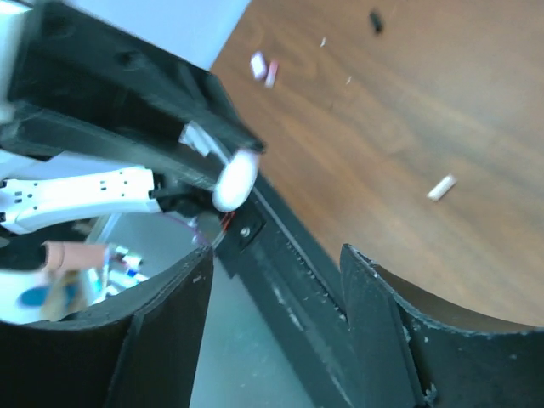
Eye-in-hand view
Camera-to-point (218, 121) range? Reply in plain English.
The scene depth at point (218, 121) is 17.5 cm.
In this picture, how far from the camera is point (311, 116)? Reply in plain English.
Judging by eye, point (311, 116) is 50.5 cm from the camera.
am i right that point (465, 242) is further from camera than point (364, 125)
No
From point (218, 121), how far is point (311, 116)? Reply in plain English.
Point (311, 116) lies at a distance from point (218, 121) of about 35.3 cm.
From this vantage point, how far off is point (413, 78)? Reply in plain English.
Point (413, 78) has a depth from the camera of 41.4 cm.
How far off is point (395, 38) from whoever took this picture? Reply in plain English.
Judging by eye, point (395, 38) is 43.4 cm from the camera.
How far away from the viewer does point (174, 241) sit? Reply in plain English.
In this image, the depth of point (174, 241) is roughly 67.4 cm.
